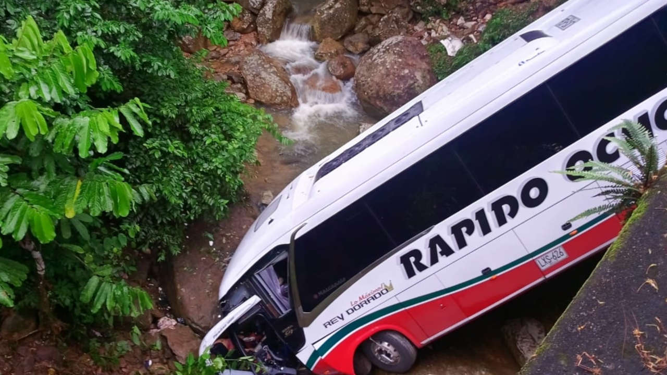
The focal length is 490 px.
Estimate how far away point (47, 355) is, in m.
4.434
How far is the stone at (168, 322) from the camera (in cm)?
602.0
